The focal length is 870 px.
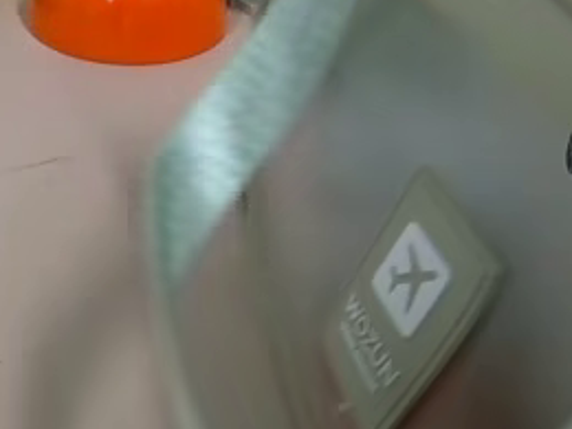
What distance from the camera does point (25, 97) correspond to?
0.38m

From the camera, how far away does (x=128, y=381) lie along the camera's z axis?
10.15 inches

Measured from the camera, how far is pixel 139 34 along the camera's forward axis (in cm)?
41.9

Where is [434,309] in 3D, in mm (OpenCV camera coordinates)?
(28, 18, 172)

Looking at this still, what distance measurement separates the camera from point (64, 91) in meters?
0.39

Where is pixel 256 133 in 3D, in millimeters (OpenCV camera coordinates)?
(-7, -19, 198)

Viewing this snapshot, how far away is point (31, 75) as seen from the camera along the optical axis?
402 millimetres

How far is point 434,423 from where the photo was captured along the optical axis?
175mm

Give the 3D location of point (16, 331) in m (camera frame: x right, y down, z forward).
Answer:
(-0.084, 0.036, 0.268)

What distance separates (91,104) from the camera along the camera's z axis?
0.39m

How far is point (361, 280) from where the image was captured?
19.7 centimetres

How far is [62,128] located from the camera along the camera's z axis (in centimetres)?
36.7
